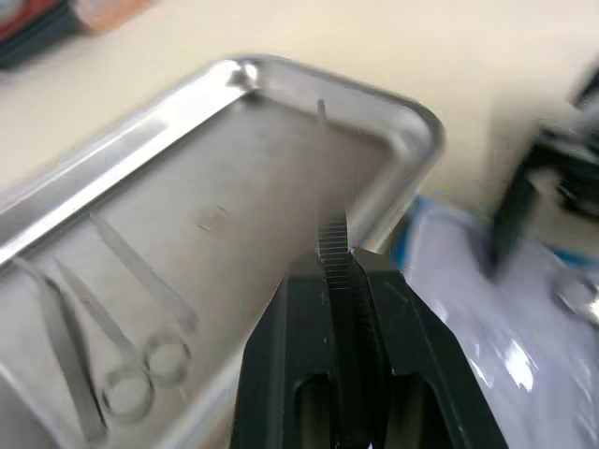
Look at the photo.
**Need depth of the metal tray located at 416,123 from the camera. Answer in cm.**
That's 25.2 cm.

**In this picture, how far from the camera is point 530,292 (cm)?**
Looks like 17.8 cm.

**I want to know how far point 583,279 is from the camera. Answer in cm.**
Close to 18.3 cm.

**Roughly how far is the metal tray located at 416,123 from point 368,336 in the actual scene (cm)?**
That's roughly 21.6 cm.

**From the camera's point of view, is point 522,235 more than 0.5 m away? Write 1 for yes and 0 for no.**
0

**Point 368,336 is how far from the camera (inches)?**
Depth: 2.6 in.

